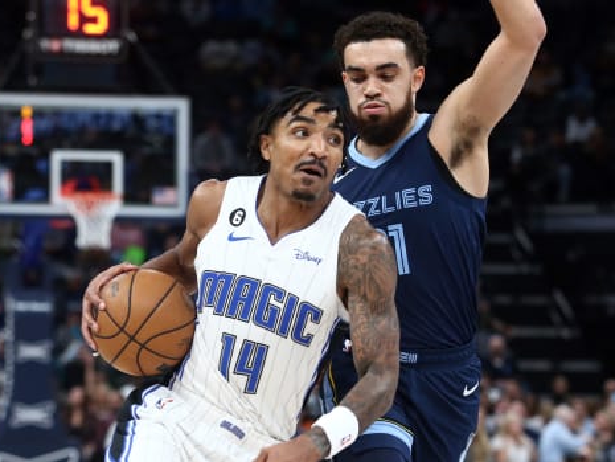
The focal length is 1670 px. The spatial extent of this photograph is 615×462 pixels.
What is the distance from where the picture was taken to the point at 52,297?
577 inches

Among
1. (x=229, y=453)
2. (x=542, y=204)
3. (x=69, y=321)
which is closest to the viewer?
(x=229, y=453)

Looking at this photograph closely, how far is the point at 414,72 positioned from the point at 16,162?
9004mm

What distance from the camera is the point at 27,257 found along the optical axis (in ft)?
49.4

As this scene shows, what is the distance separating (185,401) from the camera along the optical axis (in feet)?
18.4

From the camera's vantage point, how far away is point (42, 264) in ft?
49.1

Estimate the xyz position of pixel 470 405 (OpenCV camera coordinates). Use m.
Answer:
(0.60, 0.65, 6.20)

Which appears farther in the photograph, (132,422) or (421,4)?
(421,4)

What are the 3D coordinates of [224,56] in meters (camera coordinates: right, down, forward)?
(-1.11, -2.33, 22.35)

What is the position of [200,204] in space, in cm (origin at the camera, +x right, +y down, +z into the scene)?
(-37, -9, 578)

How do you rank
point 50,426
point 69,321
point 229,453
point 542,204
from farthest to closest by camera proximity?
1. point 542,204
2. point 69,321
3. point 50,426
4. point 229,453

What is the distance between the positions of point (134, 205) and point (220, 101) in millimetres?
7319

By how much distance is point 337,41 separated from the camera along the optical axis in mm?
6127

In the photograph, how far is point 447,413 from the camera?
6100 millimetres

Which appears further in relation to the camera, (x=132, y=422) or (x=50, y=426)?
(x=50, y=426)

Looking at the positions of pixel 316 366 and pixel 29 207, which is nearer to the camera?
pixel 316 366

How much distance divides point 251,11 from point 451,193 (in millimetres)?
17655

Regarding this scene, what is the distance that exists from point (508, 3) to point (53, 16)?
9.19 metres

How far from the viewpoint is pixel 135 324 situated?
5696 mm

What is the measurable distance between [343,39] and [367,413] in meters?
1.52

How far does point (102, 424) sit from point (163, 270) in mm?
9404

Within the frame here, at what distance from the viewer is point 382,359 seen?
535cm

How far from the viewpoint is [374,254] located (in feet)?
17.9
